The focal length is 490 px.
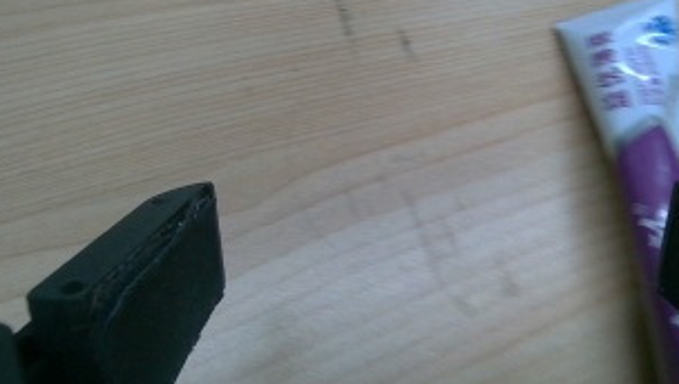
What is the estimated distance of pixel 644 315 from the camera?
0.146 m

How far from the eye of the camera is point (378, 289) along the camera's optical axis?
0.498 feet

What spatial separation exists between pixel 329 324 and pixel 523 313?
0.060 metres

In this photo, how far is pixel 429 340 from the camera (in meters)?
0.145

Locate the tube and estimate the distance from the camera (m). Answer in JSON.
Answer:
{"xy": [651, 175], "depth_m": 0.139}

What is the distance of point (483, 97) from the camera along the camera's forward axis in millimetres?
180

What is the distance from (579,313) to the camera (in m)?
0.147

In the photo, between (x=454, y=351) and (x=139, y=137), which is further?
(x=139, y=137)

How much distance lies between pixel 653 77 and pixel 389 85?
0.092 m

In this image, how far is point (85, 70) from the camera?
0.606 feet

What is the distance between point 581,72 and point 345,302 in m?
0.120

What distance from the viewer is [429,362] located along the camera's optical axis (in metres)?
0.143

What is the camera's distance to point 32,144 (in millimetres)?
173

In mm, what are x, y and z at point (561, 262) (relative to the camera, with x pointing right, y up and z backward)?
(73, -23, -154)

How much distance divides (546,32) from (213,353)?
6.80 inches

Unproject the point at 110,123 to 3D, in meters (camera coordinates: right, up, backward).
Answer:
(-0.079, 0.024, -0.176)

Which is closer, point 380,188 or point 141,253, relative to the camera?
point 141,253
